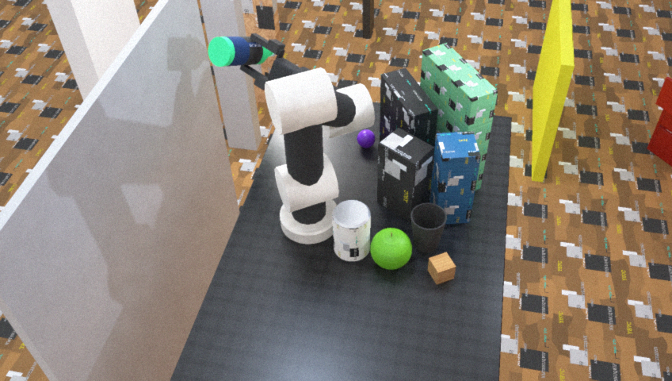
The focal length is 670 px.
farther one between the surface at (539, 249) and the bottle near (237, 51) - the surface at (539, 249)
closer: the surface at (51, 160) or the box near (455, 175) - the surface at (51, 160)
the surface at (659, 304) depth value - 2.36 m
d(the can near (351, 230), the cup near (427, 220)) - 0.18 m
lens-to-can near (351, 230) distance - 1.27 m
depth at the cup near (427, 220) - 1.36 m
